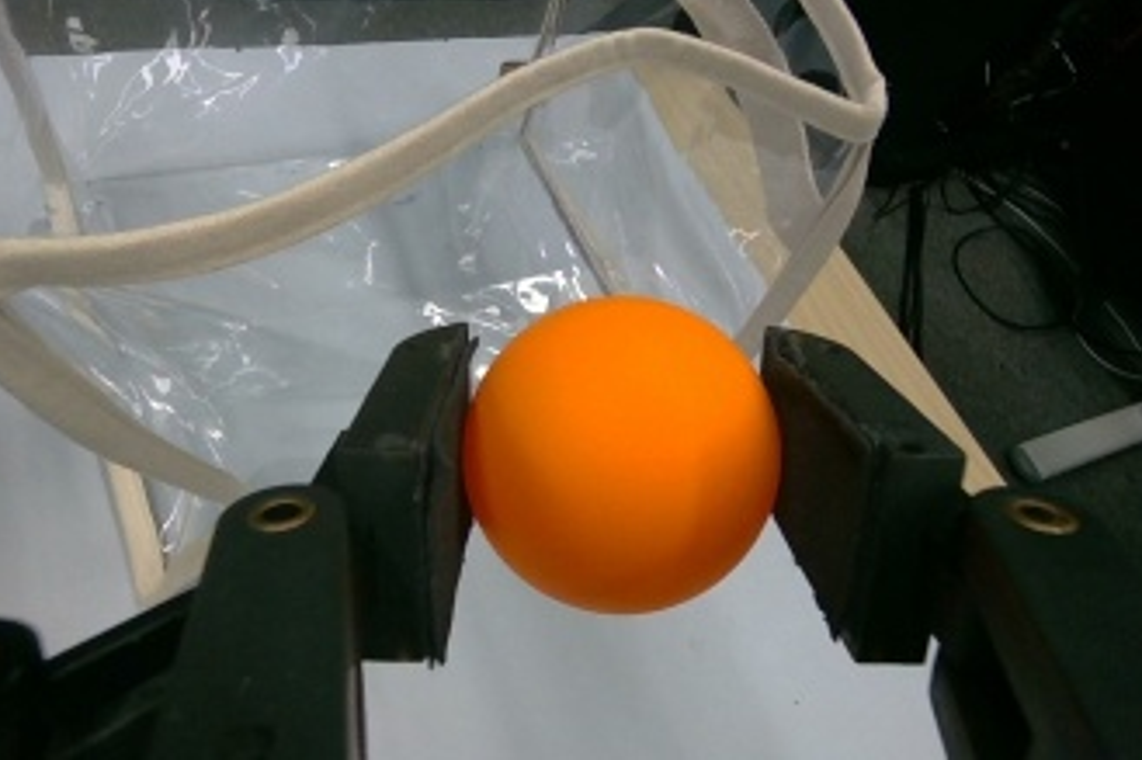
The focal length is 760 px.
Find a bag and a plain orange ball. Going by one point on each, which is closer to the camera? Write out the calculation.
Bag: at (216, 157), depth ≈ 37.6 cm
Plain orange ball: at (619, 428), depth ≈ 8.3 cm
Compare the depths: 8.3 < 37.6
Closer to the camera: plain orange ball
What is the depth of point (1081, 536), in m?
0.063
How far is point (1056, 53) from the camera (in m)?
1.542
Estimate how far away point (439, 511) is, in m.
0.077
